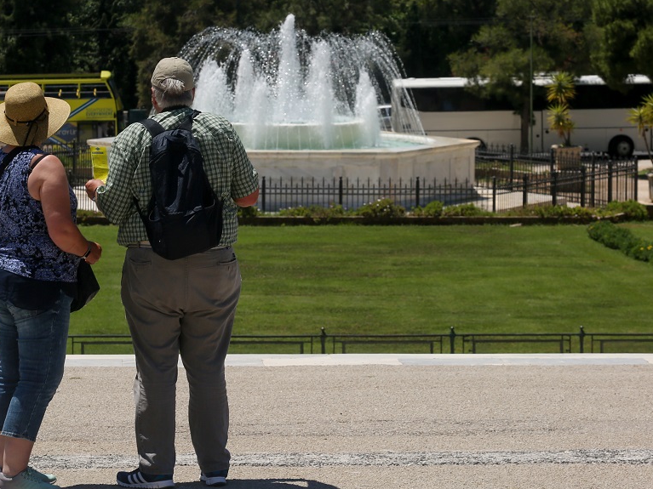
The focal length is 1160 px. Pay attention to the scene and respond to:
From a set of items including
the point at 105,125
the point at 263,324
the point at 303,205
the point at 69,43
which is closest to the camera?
the point at 263,324

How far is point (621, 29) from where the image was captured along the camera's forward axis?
33.5 m

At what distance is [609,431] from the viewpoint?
5.57m

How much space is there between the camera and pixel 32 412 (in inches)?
182

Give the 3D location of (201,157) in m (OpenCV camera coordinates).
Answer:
(-0.49, -0.34, 4.57)

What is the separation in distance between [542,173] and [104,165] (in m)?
21.1

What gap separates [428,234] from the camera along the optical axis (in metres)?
19.8

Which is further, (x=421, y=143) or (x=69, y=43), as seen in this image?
(x=69, y=43)

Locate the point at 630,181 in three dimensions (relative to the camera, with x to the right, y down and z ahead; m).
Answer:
(7.50, -1.56, 28.77)

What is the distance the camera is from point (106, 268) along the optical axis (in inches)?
644

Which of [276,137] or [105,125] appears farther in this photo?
[105,125]

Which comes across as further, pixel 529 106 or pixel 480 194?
pixel 529 106

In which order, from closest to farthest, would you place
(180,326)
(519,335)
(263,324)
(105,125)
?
(180,326)
(519,335)
(263,324)
(105,125)

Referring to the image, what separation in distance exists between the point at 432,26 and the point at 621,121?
57.7ft

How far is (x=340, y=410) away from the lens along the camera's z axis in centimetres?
595

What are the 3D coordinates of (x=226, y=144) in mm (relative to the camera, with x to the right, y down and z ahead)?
(-402, -399, 4650)

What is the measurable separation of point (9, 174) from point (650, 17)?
102 ft

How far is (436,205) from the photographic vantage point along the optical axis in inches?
828

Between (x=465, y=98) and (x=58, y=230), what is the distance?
3805cm

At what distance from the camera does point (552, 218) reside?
2115 centimetres

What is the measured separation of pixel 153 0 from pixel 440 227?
108ft

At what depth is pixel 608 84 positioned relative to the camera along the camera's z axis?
36.1 m

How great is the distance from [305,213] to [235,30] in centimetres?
2498
